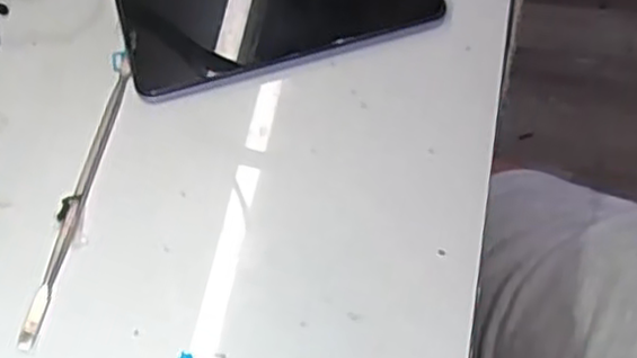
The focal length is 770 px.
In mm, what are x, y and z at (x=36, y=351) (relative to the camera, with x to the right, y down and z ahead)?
(-124, 76, 340)

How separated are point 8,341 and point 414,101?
21.9 cm

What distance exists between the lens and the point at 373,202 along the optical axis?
14.39 inches

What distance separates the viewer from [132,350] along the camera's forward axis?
33.8 cm

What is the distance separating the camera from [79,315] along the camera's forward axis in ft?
1.135

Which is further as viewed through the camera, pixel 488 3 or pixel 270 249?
pixel 488 3

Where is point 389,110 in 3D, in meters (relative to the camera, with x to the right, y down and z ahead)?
(0.035, -0.034, 0.383)

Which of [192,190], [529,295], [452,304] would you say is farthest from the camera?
[529,295]

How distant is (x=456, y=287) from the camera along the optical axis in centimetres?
34.1

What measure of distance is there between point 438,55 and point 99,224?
18.6cm

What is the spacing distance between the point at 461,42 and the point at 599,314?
8.24 inches

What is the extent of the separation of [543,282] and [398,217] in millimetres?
207

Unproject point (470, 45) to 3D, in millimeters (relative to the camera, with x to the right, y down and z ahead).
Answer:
(78, -68, 396)

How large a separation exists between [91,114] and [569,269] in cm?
32.2

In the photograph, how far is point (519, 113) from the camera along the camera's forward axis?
125.1 centimetres

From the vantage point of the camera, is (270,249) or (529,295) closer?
(270,249)

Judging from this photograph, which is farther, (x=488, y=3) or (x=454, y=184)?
(x=488, y=3)

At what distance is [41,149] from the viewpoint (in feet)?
1.271

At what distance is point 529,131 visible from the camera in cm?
124.2

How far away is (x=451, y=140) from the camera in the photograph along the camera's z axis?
14.77 inches

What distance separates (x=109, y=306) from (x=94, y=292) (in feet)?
0.034

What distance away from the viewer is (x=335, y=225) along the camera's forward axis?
1.188 ft

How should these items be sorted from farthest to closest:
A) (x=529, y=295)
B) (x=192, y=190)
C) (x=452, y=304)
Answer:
(x=529, y=295) > (x=192, y=190) > (x=452, y=304)
